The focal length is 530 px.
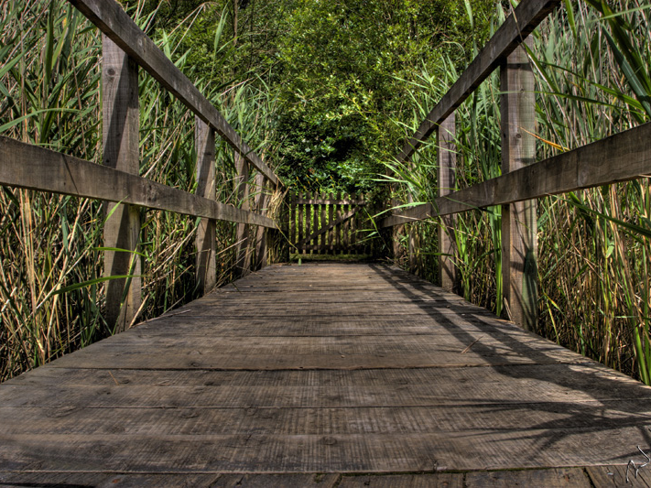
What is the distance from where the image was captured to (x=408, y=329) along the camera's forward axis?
2.14 meters

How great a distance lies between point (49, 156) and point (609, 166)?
1.36 m

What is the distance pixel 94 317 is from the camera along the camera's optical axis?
73.8 inches

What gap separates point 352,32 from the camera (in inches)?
309

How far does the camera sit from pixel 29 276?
1511 millimetres

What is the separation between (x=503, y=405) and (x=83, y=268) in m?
1.47

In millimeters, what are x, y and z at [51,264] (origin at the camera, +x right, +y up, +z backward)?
(-871, -64, -1679)

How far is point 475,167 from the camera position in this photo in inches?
118

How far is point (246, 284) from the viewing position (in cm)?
397

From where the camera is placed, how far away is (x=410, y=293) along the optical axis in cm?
331

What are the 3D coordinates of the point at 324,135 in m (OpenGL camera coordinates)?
(-0.02, 1.91, -9.34)

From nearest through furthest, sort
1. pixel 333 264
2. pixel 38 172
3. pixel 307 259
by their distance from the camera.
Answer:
pixel 38 172
pixel 333 264
pixel 307 259

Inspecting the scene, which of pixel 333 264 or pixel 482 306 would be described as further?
pixel 333 264

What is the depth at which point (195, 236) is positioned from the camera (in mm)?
3137

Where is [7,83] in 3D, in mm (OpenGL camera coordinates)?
(-1102, 556, -1831)

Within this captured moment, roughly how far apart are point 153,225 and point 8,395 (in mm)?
1333

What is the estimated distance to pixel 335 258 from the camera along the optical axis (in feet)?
29.3

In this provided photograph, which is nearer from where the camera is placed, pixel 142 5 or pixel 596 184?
pixel 596 184

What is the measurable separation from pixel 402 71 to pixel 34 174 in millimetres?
5971

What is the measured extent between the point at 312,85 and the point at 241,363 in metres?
7.35

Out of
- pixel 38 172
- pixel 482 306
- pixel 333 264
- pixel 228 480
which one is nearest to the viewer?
pixel 228 480

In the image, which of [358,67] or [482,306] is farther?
[358,67]

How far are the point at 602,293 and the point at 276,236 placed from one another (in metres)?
6.53
